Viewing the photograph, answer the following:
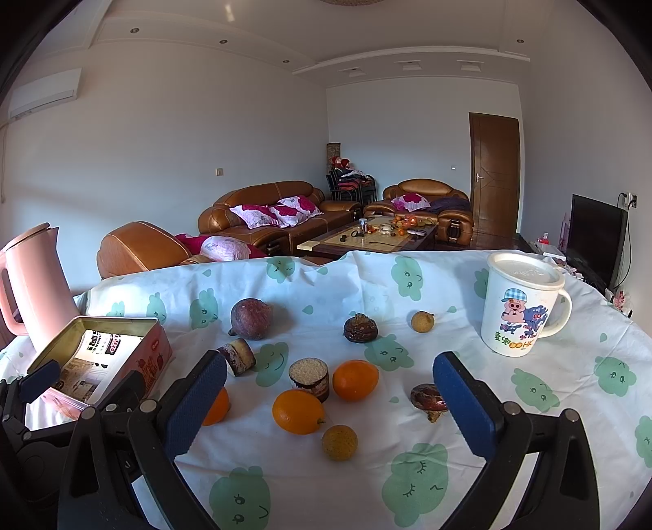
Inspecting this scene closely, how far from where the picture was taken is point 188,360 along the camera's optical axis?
0.24m

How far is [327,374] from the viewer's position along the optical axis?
0.20 metres

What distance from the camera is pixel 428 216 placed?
2.92 m

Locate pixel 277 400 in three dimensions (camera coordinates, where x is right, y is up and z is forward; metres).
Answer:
(-0.040, -0.092, 0.175)

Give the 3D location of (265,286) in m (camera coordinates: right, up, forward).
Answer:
(-0.084, -0.008, 0.325)

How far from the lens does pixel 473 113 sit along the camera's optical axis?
2.93 metres

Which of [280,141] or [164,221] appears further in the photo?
[280,141]

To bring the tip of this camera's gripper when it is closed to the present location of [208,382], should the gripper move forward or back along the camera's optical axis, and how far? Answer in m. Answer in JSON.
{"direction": "back", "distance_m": 0.045}

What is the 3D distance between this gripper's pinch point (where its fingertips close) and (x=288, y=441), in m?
0.10

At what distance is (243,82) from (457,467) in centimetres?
376.3

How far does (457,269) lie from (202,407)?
343 millimetres

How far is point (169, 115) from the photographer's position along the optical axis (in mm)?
1772

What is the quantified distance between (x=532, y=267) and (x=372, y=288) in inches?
8.21

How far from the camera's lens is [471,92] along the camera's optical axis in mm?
2763

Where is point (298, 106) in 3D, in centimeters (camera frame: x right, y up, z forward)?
(-51.1, 287.7, 338.0)

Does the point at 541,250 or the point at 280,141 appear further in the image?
the point at 280,141

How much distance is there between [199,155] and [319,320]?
2.80 m

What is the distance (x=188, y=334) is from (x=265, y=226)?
2153 millimetres

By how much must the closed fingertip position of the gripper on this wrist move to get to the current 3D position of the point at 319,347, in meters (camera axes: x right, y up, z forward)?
(-0.012, -0.038, 0.144)

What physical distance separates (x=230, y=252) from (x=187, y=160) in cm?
169.5

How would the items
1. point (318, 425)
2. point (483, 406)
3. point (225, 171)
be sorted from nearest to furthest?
point (483, 406), point (318, 425), point (225, 171)

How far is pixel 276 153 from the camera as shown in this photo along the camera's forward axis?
3.23 meters

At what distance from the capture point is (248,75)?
240.6 centimetres

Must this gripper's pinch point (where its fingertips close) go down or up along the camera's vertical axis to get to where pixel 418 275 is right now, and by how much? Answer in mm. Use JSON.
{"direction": "up", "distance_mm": 43}

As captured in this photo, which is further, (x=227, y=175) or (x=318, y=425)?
(x=227, y=175)

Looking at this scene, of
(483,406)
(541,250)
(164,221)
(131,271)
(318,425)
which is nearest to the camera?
(483,406)

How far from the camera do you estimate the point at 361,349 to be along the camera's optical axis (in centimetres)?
26.4
